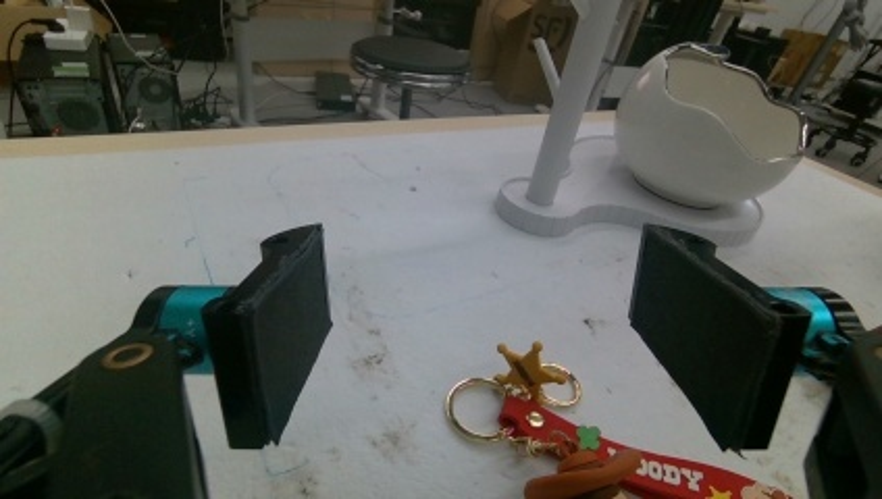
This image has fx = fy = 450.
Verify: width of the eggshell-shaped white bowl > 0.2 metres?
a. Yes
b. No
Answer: b
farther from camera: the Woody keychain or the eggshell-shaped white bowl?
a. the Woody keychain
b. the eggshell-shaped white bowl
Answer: b
